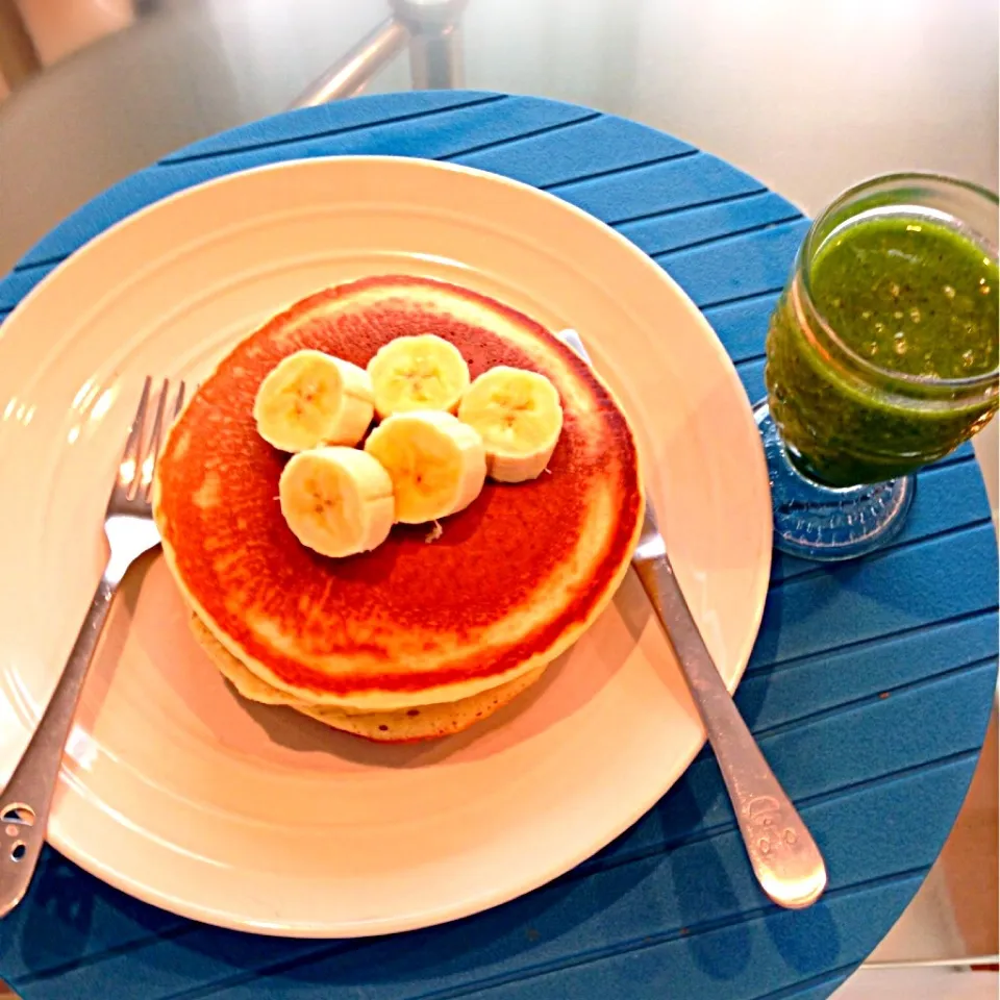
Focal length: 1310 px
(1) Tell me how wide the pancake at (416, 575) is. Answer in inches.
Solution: ~5.2in
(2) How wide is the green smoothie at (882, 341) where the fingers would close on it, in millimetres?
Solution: ~65mm
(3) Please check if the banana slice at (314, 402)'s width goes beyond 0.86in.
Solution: yes
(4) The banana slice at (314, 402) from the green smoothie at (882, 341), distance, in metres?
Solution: ~0.158m
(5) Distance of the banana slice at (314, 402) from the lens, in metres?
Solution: ~0.364m
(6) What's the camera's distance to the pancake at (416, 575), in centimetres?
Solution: ~35.9cm
